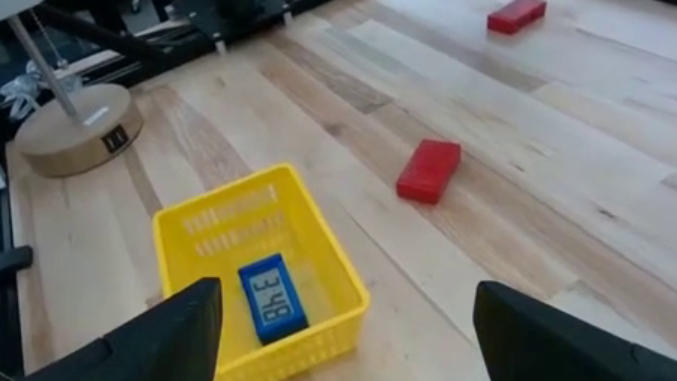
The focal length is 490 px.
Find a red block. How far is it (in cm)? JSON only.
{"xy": [421, 182], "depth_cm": 39.4}
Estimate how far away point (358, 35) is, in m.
0.635
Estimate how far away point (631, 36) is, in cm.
50.6
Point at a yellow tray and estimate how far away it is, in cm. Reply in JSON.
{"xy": [251, 220], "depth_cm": 38.9}
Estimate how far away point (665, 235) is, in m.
0.332
